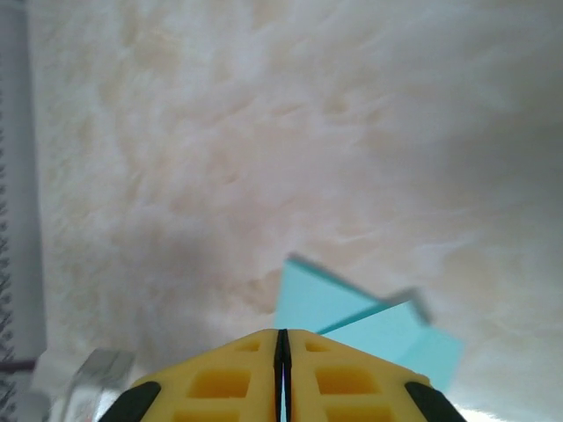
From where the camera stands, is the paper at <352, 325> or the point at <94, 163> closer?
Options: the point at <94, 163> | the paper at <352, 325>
the paper at <352, 325>

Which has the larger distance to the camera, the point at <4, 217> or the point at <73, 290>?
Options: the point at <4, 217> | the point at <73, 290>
the point at <4, 217>

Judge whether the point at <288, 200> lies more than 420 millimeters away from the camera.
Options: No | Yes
No

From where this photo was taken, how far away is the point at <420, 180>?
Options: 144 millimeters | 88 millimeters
144 millimeters

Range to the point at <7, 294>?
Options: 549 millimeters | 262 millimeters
549 millimeters

